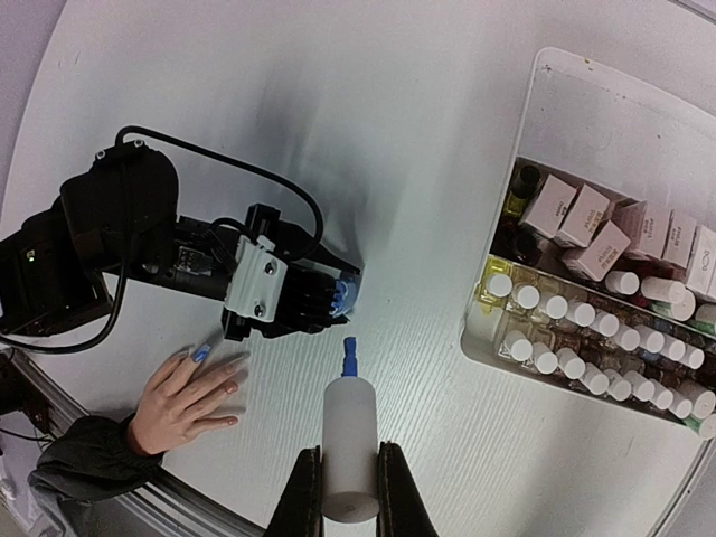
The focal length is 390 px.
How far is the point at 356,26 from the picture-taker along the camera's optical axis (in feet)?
1.086

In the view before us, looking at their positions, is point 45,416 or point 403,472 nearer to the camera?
point 403,472

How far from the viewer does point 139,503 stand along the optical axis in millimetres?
420

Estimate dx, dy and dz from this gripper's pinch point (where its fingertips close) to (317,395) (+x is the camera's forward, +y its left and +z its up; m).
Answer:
(0.259, 0.031, -0.068)

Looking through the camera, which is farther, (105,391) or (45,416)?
(45,416)

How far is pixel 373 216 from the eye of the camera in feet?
1.092

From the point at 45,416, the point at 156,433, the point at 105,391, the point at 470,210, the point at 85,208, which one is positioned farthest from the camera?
the point at 45,416

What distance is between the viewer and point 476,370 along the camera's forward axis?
312mm

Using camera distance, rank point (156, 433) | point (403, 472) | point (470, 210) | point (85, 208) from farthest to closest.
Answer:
point (156, 433), point (470, 210), point (85, 208), point (403, 472)

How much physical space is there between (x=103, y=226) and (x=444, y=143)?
268 mm

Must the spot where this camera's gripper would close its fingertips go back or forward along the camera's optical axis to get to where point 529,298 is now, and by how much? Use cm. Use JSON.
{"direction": "forward", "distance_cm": 14.3}

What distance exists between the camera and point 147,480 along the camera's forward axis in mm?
401

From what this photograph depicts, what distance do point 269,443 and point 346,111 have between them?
13.39 inches

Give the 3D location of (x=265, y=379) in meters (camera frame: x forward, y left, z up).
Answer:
(0.366, 0.084, -0.110)

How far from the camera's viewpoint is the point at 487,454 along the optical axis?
310 mm

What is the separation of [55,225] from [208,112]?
22.3cm

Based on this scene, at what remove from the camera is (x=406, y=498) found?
0.221 ft

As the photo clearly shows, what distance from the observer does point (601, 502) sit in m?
0.277

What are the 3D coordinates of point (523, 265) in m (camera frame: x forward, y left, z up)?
(0.269, -0.130, 0.003)

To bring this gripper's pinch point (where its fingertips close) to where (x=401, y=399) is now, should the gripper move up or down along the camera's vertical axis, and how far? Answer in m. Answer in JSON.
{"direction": "down", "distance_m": 0.065}

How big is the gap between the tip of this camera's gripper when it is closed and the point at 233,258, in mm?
191

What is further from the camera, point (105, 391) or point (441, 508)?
point (105, 391)

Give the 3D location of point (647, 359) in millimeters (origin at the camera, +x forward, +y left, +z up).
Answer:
(243, -242, -73)

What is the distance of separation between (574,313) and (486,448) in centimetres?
16.0

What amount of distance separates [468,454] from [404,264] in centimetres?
18.6

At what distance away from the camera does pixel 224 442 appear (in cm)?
38.5

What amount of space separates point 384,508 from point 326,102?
13.57 inches
